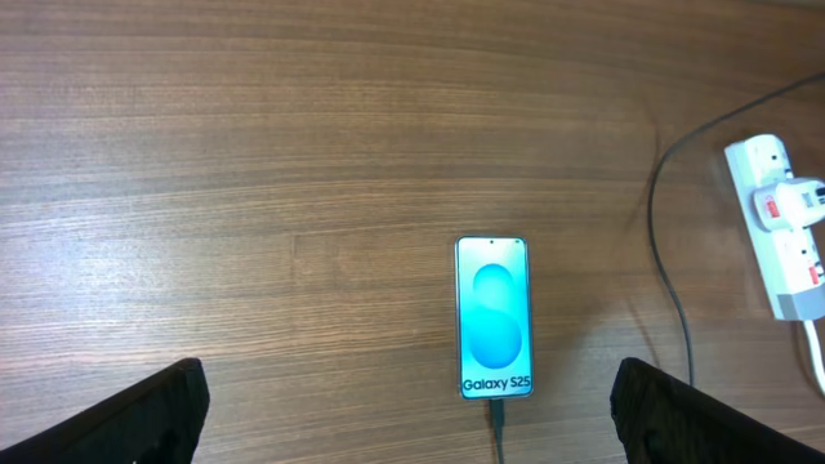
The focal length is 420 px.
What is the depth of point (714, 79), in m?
0.50
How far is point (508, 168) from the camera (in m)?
0.42
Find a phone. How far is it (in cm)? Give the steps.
Pixel: (494, 333)
Edges: (491, 238), (496, 398)
Span in pixels = √((496 - 491)² + (398 - 238)²) = 160 px
Physical span ≈ 14.5 cm
Depth = focal length · physical span / span in pixels = 420 · 14.5 / 160 = 38.1 cm
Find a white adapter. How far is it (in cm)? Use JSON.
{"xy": [780, 199], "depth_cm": 42.3}
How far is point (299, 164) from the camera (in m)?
0.38
